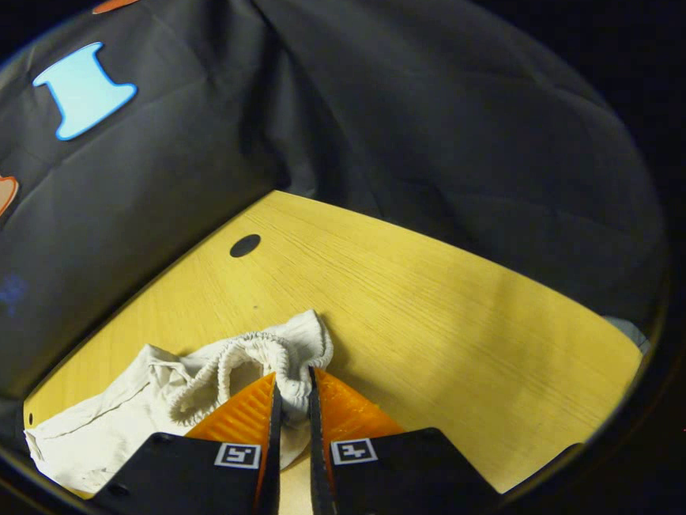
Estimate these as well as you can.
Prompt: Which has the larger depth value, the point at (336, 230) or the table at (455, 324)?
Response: the point at (336, 230)

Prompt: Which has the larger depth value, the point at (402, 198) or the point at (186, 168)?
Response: the point at (402, 198)

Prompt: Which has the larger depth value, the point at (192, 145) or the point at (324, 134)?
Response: the point at (324, 134)

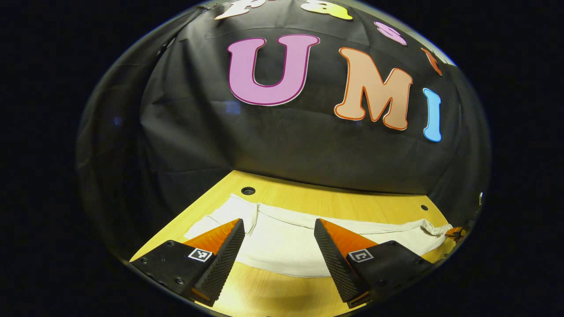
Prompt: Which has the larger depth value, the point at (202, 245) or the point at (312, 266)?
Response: the point at (312, 266)

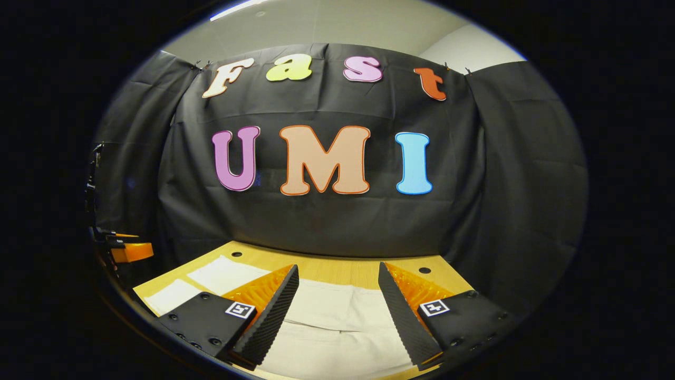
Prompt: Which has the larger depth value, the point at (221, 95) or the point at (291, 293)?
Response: the point at (221, 95)

